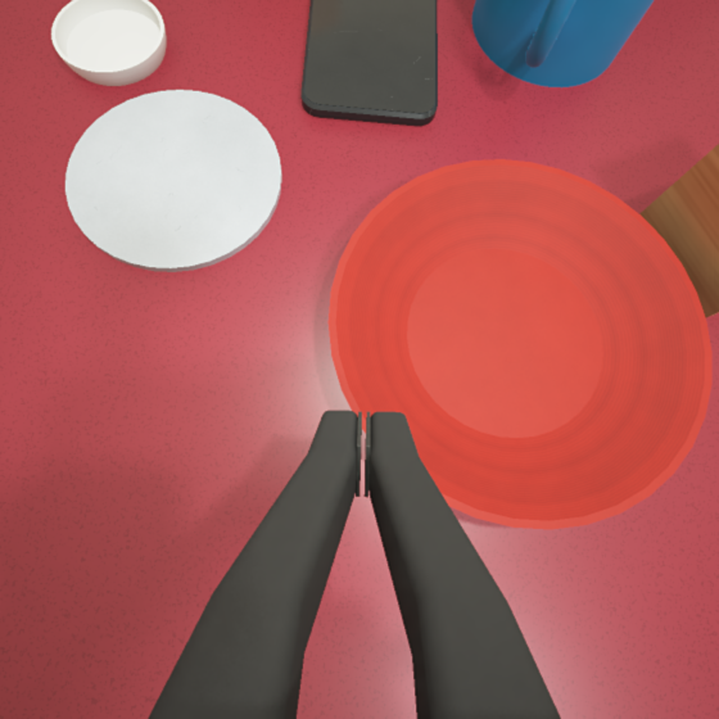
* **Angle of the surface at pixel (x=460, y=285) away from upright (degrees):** 90°
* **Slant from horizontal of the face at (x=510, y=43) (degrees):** 89°
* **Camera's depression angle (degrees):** 74°
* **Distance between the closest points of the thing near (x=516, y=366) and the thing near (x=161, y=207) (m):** 0.05m
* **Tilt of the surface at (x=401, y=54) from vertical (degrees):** 90°
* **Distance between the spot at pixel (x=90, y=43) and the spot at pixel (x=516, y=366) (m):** 0.27m
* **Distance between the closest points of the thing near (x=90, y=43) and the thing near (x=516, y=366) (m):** 0.14m
